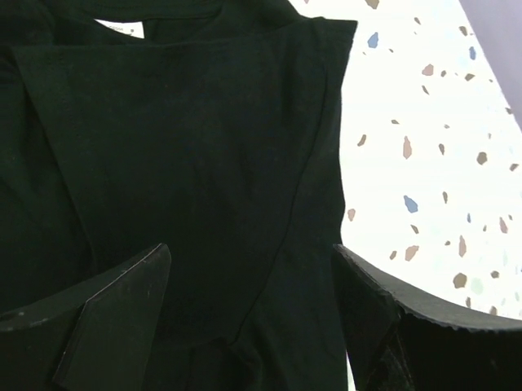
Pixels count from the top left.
Suppose two grippers wait at opposite side edges of the image. Which one, left or right, has the shorter reach to the white label seen at <133, 28>? Answer: left
If the white label seen at <133, 28> were slid straight up to the top edge of the photo, would it still be in the left half? Answer: yes
